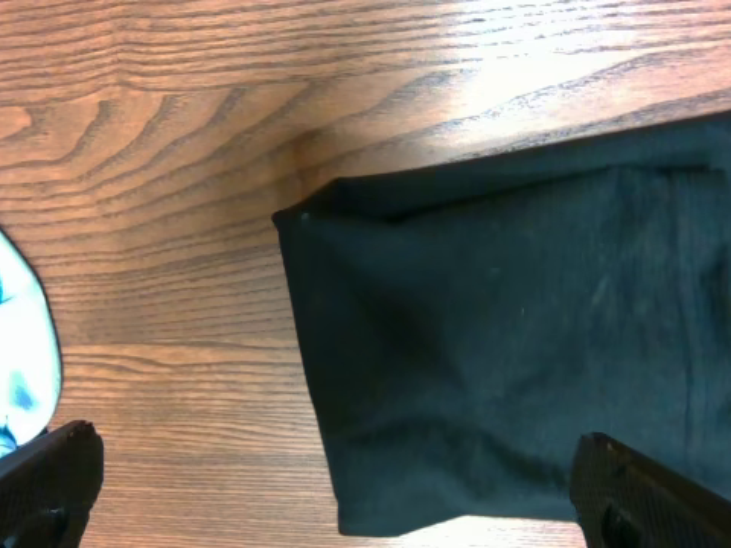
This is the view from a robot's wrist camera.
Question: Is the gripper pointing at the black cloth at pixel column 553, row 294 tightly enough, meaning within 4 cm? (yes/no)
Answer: No

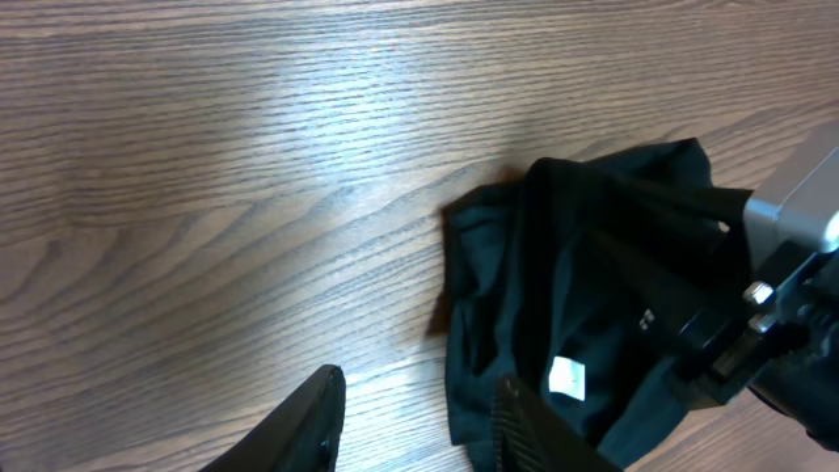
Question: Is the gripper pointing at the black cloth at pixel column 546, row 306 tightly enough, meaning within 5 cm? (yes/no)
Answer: No

